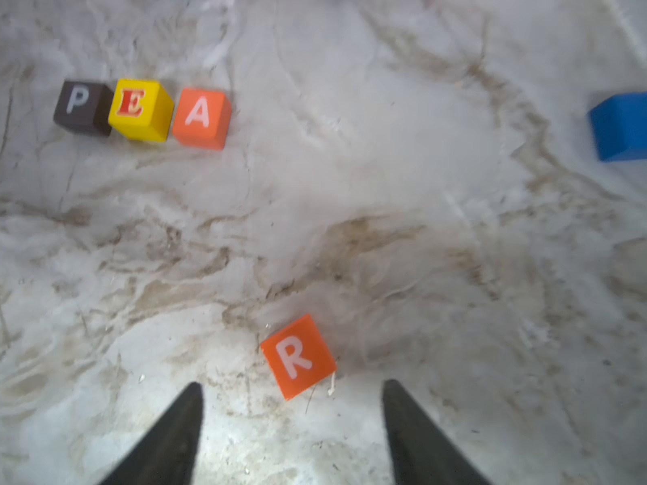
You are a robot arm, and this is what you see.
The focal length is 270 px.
Q: Which way, left or right, should a helper shove the cube seen at (200, 127), as seen by the camera, so the gap between it and the gripper shrinks?
A: right
Q: If a gradient fades the image to black at its bottom edge, which of the block seen at (297, 354) or the cube seen at (200, 127) would be dimmed more?
A: the block
Q: In the picture, is moving to the cube seen at (200, 127) from the centre a move towards or away from the left edge?
A: towards
